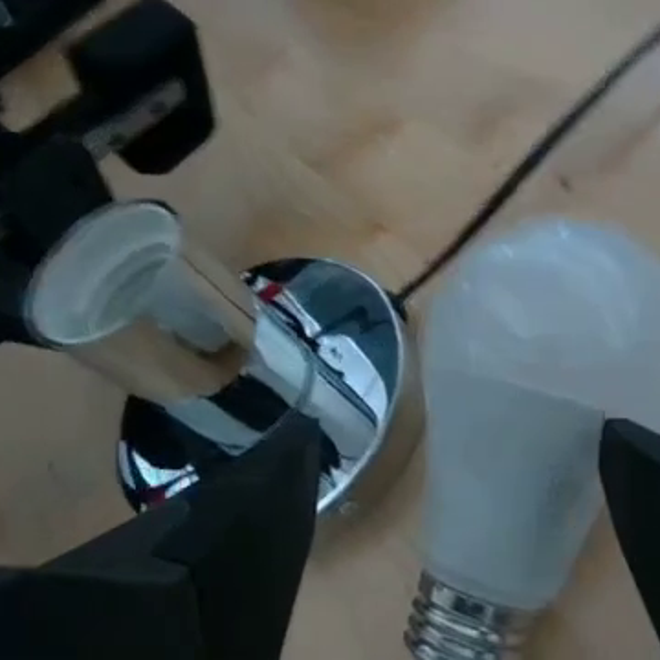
fingertip distance (the lightbulb at (x=549, y=395)) (cm) = 2.9
